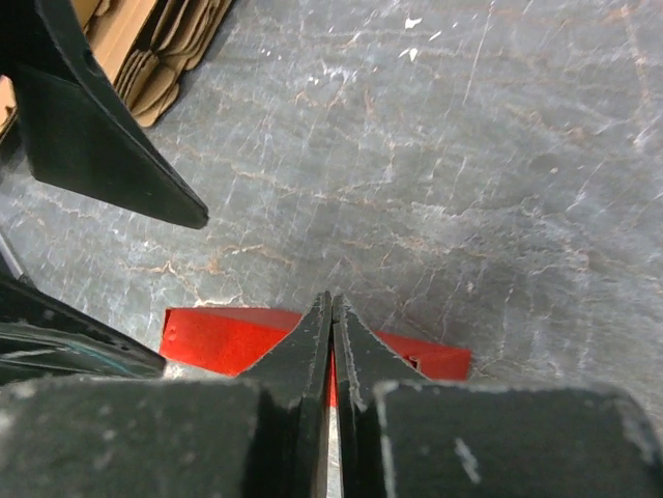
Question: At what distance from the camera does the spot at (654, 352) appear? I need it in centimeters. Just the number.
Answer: 19.0

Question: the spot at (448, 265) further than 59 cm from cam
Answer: No.

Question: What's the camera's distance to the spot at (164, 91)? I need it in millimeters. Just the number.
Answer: 384

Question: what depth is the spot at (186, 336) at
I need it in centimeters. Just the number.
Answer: 20.6

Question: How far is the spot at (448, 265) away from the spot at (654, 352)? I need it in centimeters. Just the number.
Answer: 9.9

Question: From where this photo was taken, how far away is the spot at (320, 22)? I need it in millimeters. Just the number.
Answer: 338

